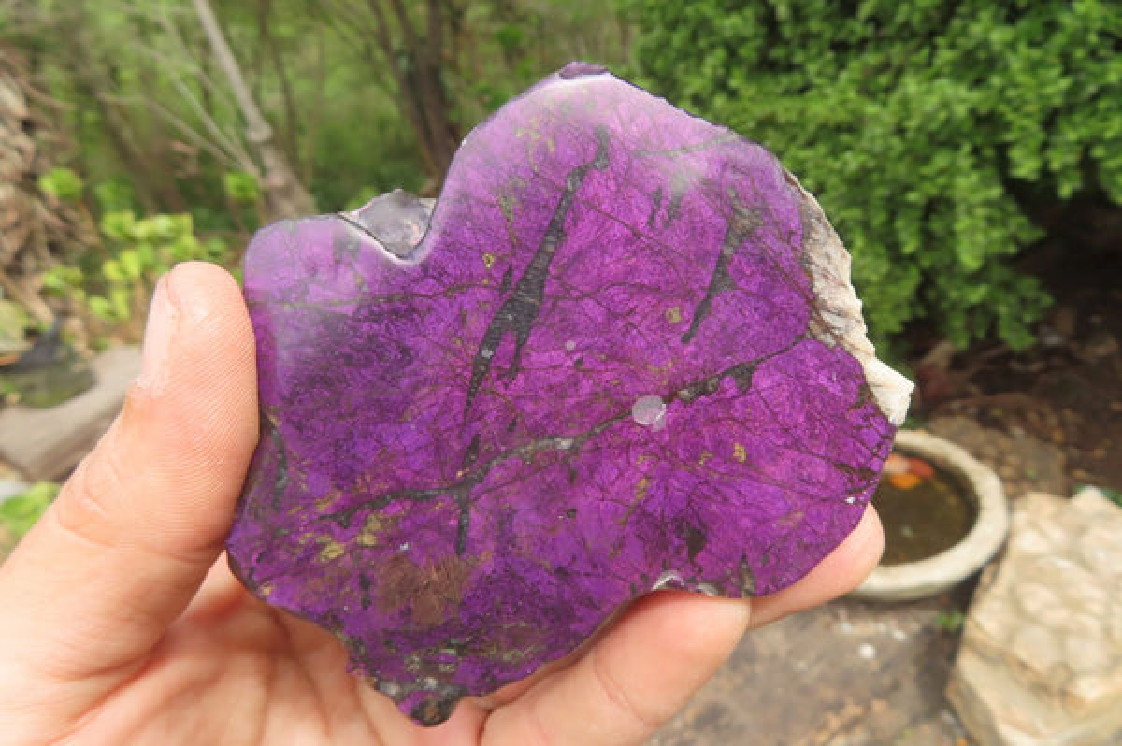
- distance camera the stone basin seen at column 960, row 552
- 100.0 centimeters.
